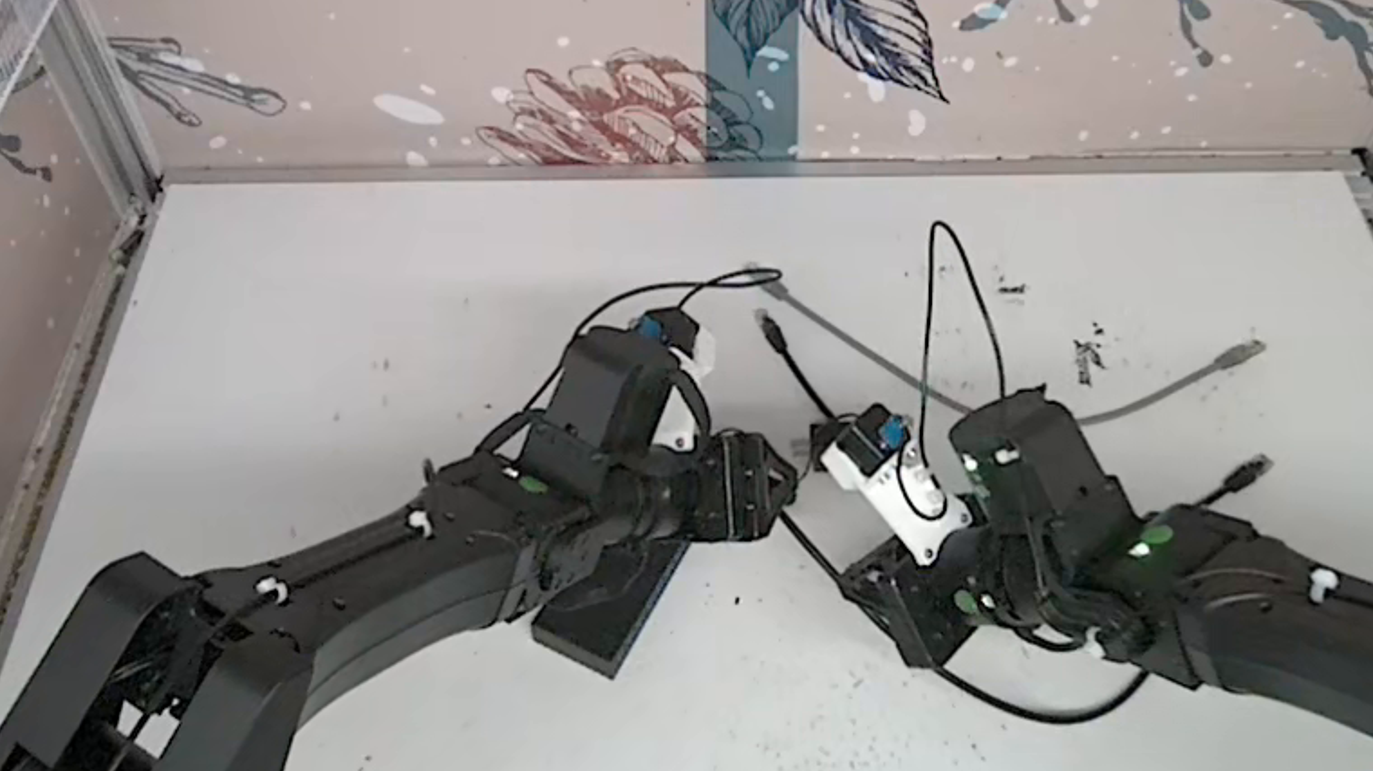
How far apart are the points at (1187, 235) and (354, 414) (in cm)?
75.9
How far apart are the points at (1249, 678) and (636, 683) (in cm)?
44.6
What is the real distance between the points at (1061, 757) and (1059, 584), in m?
0.271
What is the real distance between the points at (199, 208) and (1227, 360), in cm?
94.9
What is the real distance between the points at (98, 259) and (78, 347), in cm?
10.2
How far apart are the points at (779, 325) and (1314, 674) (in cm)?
60.2
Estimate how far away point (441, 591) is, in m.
0.595
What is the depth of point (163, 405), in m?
1.080
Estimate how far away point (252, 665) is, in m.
0.468
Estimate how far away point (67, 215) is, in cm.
118.2
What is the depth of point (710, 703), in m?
0.904
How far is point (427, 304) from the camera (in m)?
1.154
